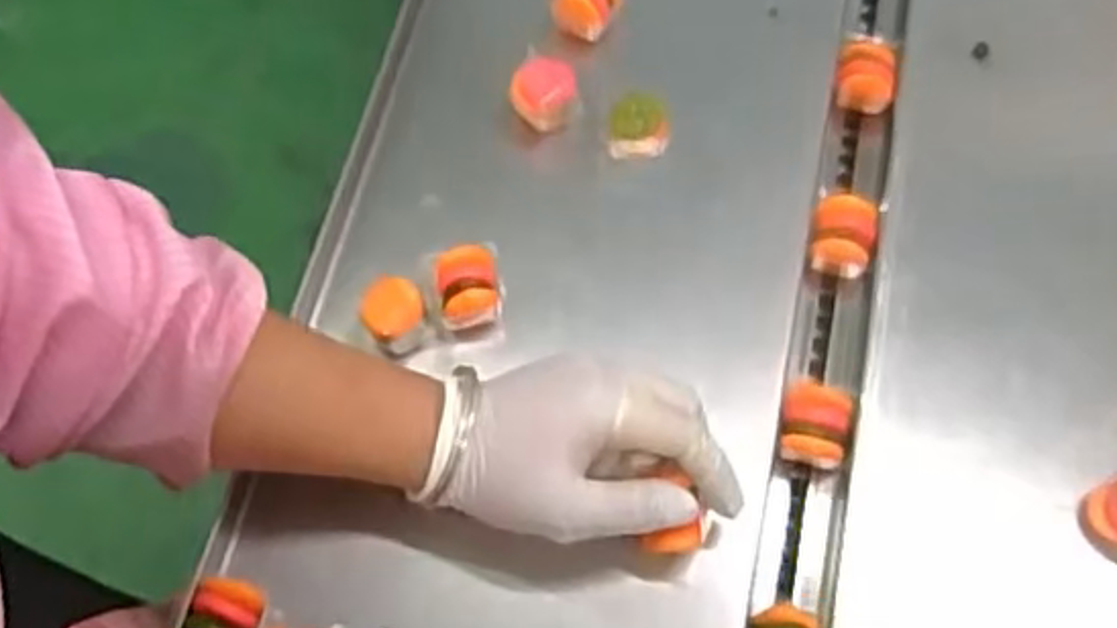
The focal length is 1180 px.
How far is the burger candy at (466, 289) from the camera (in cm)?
57.1
